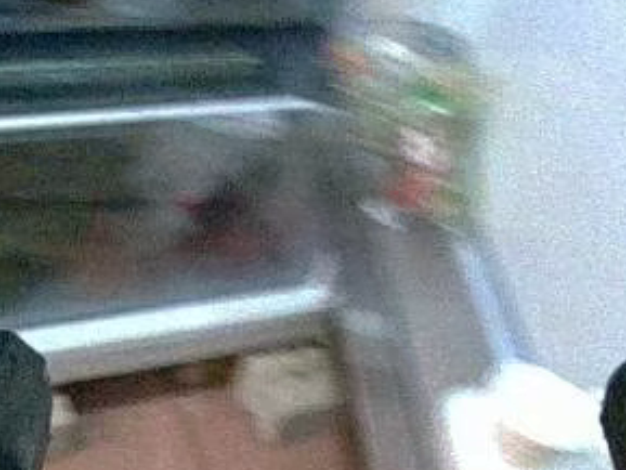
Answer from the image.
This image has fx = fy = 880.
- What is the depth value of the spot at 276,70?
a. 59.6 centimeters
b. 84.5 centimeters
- b
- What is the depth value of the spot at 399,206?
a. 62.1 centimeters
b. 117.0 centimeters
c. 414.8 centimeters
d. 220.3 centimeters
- a
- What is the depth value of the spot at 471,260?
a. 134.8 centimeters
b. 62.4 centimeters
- b
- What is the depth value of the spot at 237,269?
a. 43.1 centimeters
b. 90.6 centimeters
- b
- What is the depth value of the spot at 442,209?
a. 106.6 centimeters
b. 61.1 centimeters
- b
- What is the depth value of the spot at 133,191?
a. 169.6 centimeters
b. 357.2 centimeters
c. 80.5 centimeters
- c
